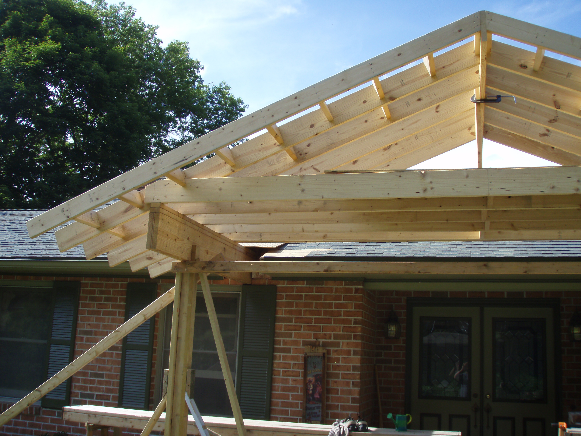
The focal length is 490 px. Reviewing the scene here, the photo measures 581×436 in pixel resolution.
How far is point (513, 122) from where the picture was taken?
479 centimetres

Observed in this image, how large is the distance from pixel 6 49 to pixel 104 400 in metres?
21.2

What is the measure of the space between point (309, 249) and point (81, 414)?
3.33m

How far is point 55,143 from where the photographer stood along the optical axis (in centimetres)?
2409

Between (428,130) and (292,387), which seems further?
(292,387)

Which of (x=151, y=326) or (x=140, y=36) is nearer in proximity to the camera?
(x=151, y=326)

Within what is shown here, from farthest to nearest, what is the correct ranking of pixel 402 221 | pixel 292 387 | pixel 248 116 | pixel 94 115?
1. pixel 94 115
2. pixel 292 387
3. pixel 402 221
4. pixel 248 116

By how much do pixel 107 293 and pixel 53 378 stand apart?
8.23ft

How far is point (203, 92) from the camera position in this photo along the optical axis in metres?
28.3

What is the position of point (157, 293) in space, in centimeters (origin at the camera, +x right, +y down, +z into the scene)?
(-192, 109, 708)

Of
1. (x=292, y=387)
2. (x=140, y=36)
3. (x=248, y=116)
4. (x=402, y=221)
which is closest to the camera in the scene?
(x=248, y=116)

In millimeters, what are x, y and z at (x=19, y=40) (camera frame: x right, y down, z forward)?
(-12804, -8380, 23219)

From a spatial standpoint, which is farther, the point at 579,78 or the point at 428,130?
the point at 428,130

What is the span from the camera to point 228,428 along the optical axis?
5.18 m

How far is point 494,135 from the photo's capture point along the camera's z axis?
520 centimetres

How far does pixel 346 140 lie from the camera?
4.41 meters

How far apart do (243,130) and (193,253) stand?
165 cm

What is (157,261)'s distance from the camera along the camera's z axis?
537cm

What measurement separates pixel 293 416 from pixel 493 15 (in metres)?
5.01

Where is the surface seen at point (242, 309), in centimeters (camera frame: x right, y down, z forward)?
(-65, 125, 673)

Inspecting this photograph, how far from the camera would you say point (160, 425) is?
5.76 m

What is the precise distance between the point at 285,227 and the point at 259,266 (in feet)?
2.86

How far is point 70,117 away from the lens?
23.0m
